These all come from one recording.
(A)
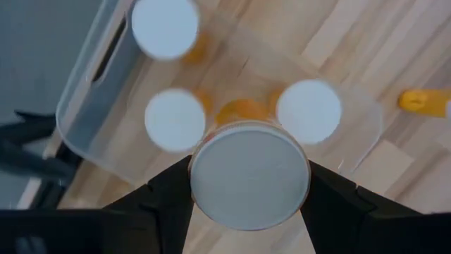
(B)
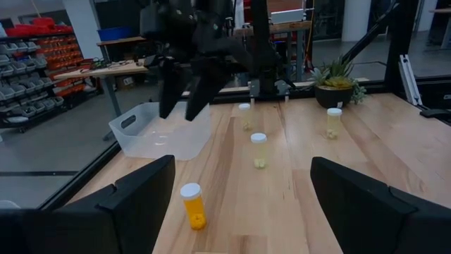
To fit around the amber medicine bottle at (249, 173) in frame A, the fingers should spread 4 centimeters.
